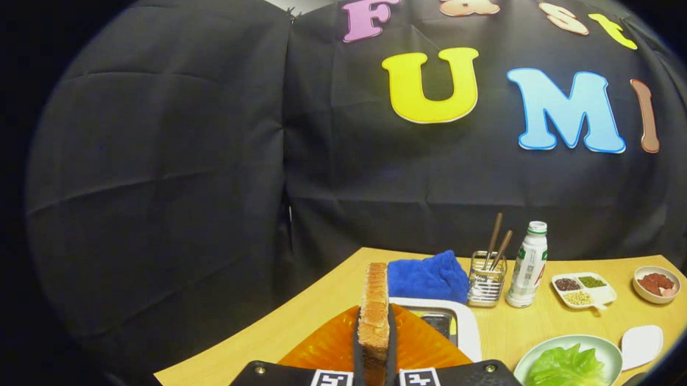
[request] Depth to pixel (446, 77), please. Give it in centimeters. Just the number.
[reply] 62.7
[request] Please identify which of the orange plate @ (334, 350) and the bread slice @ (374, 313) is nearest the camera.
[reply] orange plate
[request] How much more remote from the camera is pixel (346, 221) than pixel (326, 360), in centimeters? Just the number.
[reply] 82.2
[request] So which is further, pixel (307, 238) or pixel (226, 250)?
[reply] pixel (307, 238)
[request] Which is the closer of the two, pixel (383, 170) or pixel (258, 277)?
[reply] pixel (383, 170)
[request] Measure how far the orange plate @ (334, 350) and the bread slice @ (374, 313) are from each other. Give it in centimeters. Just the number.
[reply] 3.4
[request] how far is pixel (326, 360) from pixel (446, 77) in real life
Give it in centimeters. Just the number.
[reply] 81.1
